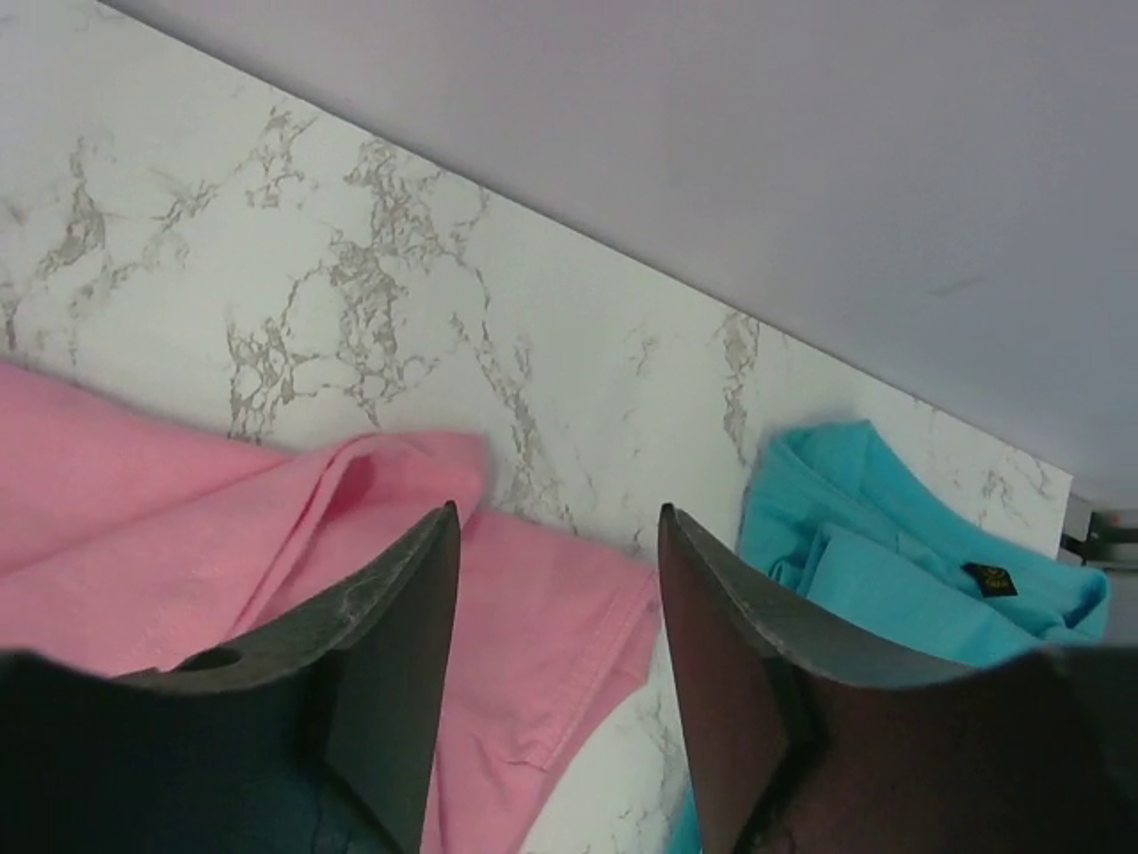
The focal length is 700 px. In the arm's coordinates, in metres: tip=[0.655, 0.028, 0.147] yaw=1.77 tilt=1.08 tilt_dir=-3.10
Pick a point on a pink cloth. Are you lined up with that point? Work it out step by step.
Pink cloth: at (155, 538)
Going straight down, the gripper lands at: (466, 541)
Gap right in the image: about -0.106 m
Gap up in the image: about 0.000 m
Image right, in the arm's axes = (cos(yaw), sin(yaw)) = (cos(1.77), sin(1.77)) = (-0.198, 0.980)
Image up, in the arm's axes = (-sin(yaw), cos(yaw)) = (-0.980, -0.198)
Move = gap right * image right + gap up * image up = -0.106 * (-0.198, 0.980) + 0.000 * (-0.980, -0.198) = (0.021, -0.104) m
Target = tip + move = (0.655, 0.028) + (0.021, -0.104) = (0.676, -0.076) m
Distance to move = sqrt(0.021^2 + (-0.104)^2) = 0.106 m
Lined up (within 0.02 m)? 0.106 >= 0.02, so no
